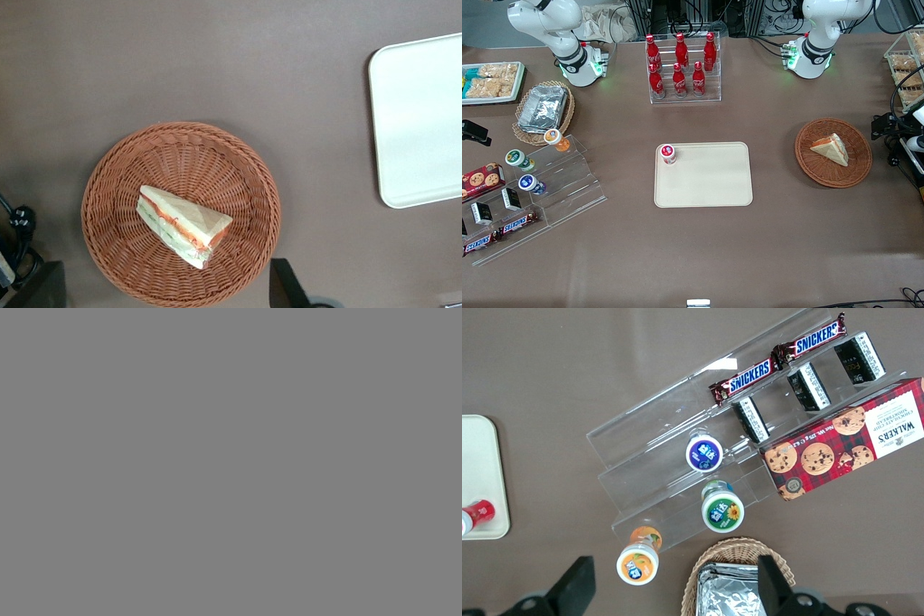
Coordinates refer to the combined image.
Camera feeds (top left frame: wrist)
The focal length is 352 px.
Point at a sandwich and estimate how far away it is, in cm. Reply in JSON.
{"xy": [183, 223], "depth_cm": 46.4}
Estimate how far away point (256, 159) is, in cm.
50.3
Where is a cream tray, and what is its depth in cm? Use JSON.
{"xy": [438, 125], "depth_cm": 56.2}
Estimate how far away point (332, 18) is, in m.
0.527
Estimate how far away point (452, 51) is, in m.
0.542
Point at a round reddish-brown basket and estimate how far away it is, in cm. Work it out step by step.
Pixel: (130, 196)
Edges: (81, 215), (279, 215)
Span in the image = 279 - 81 = 198 px
Actual span ~ 29.1 cm
Depth = focal length * actual span / span in the image = 352 * 29.1 / 198 = 51.7 cm
